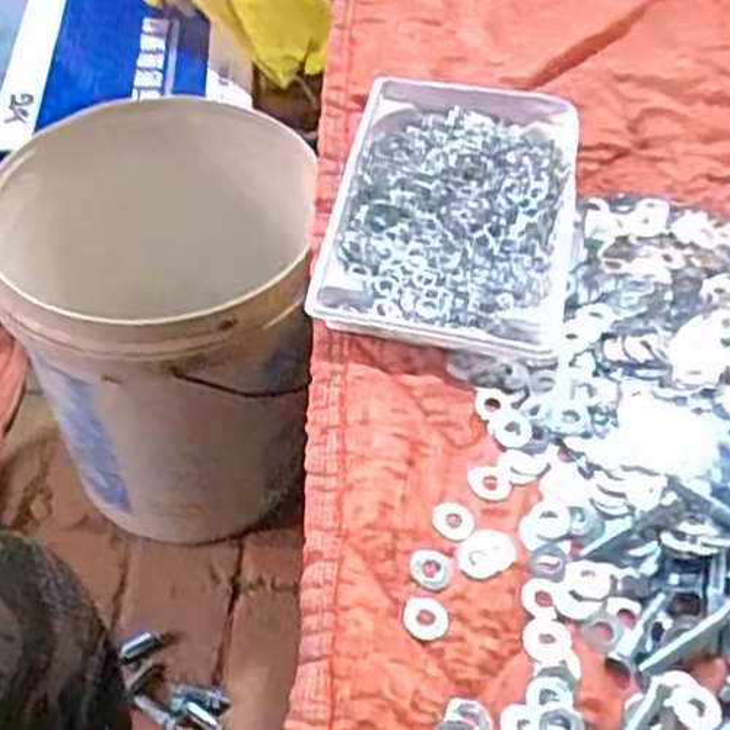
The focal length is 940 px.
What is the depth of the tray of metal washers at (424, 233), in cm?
64.3
